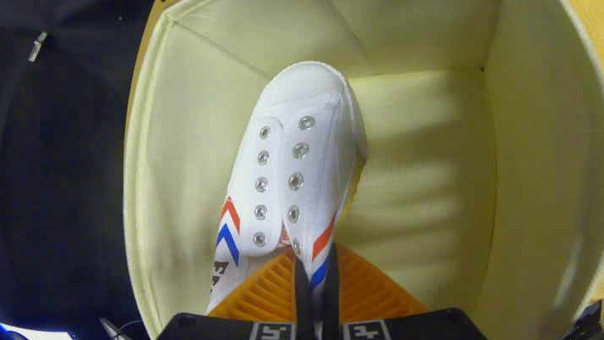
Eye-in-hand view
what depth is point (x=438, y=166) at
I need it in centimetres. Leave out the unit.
21.3
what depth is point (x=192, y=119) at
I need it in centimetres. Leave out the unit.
15.1
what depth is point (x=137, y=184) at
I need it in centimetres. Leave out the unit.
12.4
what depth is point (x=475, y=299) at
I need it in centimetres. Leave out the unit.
18.2
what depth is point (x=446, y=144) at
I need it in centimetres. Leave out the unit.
21.1
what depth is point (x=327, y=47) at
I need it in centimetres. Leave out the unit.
17.3
